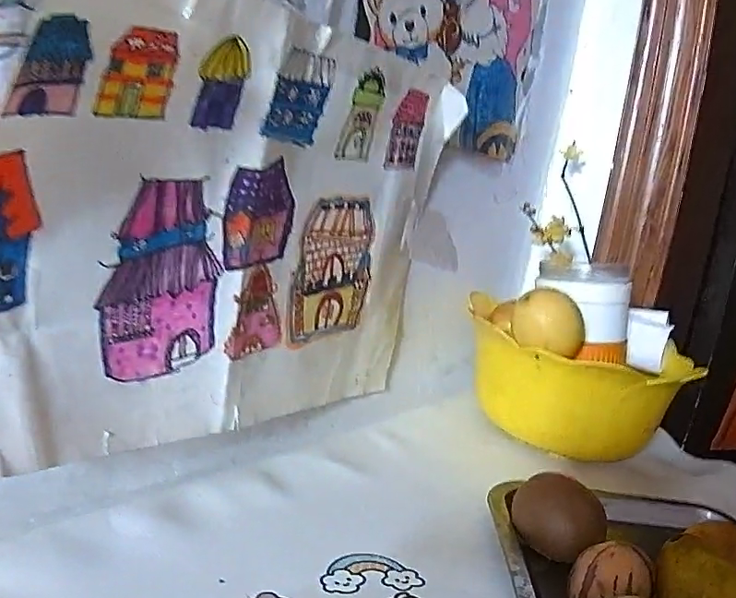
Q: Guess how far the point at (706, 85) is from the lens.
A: Approx. 0.606 metres.
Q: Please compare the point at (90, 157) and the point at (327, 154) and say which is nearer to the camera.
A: The point at (90, 157).
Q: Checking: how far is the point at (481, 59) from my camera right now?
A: Approx. 0.550 metres.
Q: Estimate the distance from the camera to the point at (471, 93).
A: Approx. 0.551 metres.
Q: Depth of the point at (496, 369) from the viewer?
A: Approx. 0.544 metres.
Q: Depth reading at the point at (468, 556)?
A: Approx. 0.378 metres.
